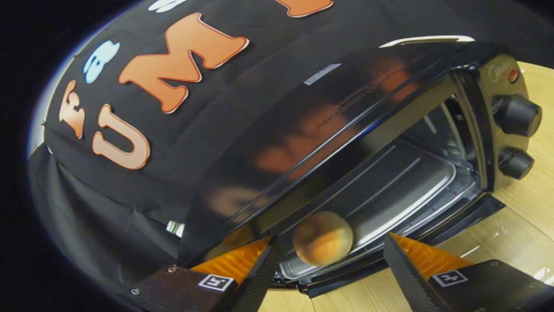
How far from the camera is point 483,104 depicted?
6.4 centimetres

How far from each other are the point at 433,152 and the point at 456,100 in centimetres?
9.8

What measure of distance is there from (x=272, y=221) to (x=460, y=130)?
131 mm

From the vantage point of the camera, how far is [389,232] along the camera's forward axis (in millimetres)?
147

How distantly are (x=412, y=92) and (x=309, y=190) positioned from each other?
0.074m

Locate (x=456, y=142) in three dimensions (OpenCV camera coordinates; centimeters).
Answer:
(12.0, -1.3, 10.3)

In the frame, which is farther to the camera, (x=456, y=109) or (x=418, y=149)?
(x=418, y=149)

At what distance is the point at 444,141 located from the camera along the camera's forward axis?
12.0 cm

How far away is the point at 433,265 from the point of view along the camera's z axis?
2.70 inches

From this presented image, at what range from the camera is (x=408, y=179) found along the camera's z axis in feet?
0.547

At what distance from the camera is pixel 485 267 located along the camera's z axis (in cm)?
4.4

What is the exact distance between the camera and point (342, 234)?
167 millimetres

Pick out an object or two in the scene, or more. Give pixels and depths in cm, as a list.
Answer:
- round golden-brown bun (322, 237): 16.9 cm
- grey ribbed metal tray (402, 191): 16.4 cm
- black toaster oven (363, 141): 8.8 cm

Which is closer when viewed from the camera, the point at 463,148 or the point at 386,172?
the point at 463,148

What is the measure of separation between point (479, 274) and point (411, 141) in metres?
0.175

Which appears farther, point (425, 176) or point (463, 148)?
point (425, 176)

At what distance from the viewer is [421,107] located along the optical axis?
7.8 centimetres

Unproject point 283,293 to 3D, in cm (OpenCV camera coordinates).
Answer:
(-0.7, 25.7, 27.5)
